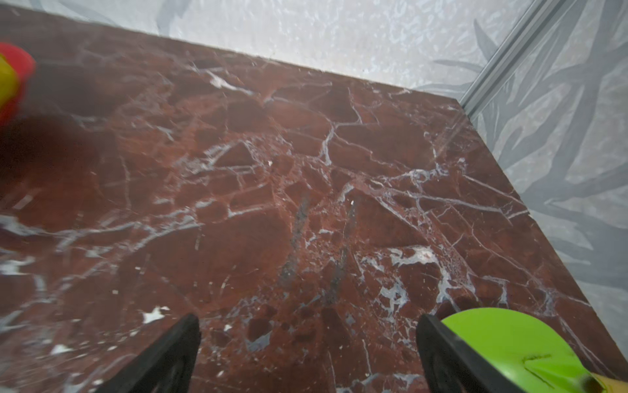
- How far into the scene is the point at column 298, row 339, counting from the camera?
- It's roughly 16.3 centimeters from the lens.
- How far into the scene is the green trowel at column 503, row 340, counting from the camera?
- It's roughly 17.2 centimeters from the lens.
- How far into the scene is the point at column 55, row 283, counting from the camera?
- It's roughly 15.6 centimeters from the lens.
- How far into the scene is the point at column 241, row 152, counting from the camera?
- It's roughly 25.7 centimeters from the lens.
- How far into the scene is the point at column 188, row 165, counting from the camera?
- It's roughly 23.3 centimeters from the lens.
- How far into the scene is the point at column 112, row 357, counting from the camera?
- It's roughly 13.9 centimeters from the lens.
